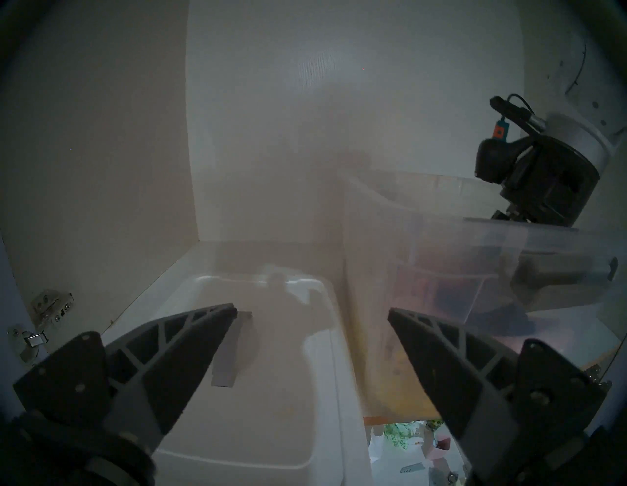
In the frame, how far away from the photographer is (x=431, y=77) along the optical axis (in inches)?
21.96

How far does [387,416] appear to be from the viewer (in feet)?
0.762

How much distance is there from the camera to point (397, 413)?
8.91 inches

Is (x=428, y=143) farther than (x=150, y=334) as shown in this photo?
Yes

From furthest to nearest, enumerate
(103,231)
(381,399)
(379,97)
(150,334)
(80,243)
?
(379,97)
(103,231)
(80,243)
(381,399)
(150,334)

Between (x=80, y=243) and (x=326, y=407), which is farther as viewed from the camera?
(x=80, y=243)

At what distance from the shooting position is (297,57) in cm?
53.3

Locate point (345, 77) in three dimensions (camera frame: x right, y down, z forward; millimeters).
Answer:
(84, -410, 554)

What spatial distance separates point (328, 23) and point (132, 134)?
0.512 metres

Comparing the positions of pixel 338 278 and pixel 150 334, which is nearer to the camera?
pixel 150 334

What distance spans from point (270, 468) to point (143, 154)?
1.698ft

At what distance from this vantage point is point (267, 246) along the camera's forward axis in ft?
2.182

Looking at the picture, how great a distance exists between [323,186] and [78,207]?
52.7 cm

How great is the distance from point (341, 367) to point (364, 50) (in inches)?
26.89

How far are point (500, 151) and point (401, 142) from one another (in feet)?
1.523

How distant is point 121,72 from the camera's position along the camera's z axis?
0.310 metres

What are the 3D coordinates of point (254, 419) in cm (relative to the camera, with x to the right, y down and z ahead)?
(-5.6, 17.5, 21.5)

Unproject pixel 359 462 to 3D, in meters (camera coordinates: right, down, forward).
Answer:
(0.041, 0.191, 0.176)

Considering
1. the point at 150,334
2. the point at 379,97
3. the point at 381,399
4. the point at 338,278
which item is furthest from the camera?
the point at 379,97

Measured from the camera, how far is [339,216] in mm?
681

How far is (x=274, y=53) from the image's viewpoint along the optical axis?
0.526 m

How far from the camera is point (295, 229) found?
2.266 feet

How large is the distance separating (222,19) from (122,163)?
1.465ft
